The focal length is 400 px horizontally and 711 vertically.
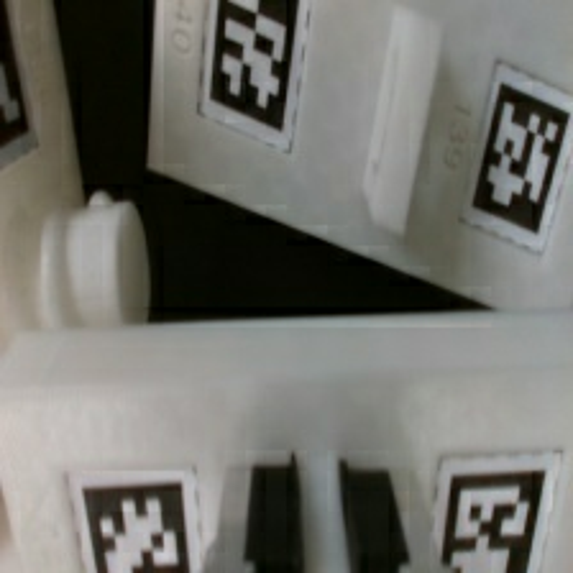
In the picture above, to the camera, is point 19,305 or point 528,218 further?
point 528,218

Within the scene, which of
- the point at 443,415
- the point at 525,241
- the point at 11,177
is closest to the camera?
the point at 443,415

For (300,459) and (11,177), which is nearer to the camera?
(300,459)

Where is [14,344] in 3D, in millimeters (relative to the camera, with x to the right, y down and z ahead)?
(-60, 8, 87)

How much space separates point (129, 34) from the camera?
116mm

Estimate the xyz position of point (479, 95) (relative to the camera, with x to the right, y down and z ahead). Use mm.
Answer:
(50, -28, 107)

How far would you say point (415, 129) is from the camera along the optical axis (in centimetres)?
9.2

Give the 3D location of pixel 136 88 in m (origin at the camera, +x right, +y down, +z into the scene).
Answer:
(-0.045, -0.032, 0.119)

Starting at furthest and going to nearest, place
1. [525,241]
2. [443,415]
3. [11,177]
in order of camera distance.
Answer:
[525,241] > [11,177] > [443,415]

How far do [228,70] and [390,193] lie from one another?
0.045 metres

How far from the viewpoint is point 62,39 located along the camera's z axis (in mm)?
117

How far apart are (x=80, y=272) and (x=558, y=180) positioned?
0.406 feet

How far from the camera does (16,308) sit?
90 mm

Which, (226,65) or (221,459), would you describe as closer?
(221,459)

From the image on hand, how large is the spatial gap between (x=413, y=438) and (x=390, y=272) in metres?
0.061

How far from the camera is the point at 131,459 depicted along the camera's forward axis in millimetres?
73

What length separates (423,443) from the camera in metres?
0.073

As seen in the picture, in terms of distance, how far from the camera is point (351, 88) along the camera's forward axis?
0.106 meters

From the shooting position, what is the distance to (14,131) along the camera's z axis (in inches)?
3.76

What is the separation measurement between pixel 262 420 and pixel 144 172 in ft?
0.244

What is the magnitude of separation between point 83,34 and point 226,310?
0.203 ft

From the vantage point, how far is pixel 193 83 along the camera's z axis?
106 millimetres

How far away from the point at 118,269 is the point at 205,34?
0.040m
